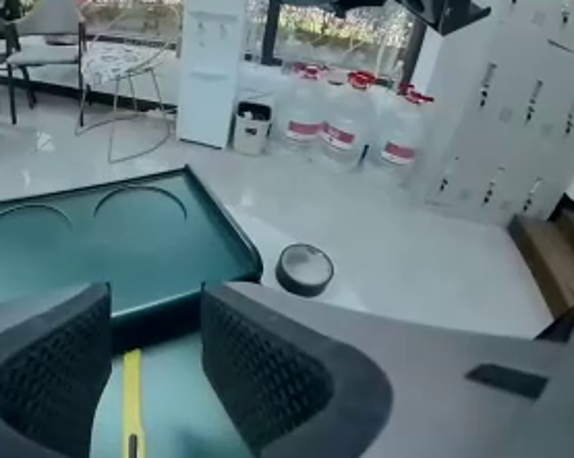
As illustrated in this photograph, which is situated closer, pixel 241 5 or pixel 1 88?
pixel 241 5

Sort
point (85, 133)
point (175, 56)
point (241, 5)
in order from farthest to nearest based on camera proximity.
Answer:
point (175, 56)
point (85, 133)
point (241, 5)

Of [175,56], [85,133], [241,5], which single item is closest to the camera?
[241,5]

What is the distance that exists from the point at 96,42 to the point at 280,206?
6.834 ft

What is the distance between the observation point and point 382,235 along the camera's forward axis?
1813 millimetres

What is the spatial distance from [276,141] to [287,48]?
30.53 inches

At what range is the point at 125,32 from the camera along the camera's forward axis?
7.026 feet

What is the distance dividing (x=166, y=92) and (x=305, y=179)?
3.998 feet

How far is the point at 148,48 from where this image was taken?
201.3 centimetres

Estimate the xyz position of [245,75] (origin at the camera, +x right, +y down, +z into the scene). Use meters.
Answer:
(-0.239, -1.052, 2.008)

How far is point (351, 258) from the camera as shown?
64.13 inches

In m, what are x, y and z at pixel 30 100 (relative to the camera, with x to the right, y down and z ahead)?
(-2.010, -0.950, 1.764)

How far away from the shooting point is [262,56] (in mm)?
2184

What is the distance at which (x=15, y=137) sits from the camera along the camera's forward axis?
1.46 meters

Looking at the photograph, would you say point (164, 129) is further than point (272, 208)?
Yes

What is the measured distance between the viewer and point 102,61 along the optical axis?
1.41 m

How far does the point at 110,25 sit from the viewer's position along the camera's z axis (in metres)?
2.08

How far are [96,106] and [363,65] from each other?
7.070 ft

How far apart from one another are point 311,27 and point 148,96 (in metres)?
1.38

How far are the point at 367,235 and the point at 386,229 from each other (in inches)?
5.64

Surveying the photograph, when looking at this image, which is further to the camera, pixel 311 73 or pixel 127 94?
pixel 127 94

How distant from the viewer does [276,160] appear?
2.10 metres

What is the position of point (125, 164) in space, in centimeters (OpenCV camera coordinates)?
(-92.5, -34.7, 163.2)
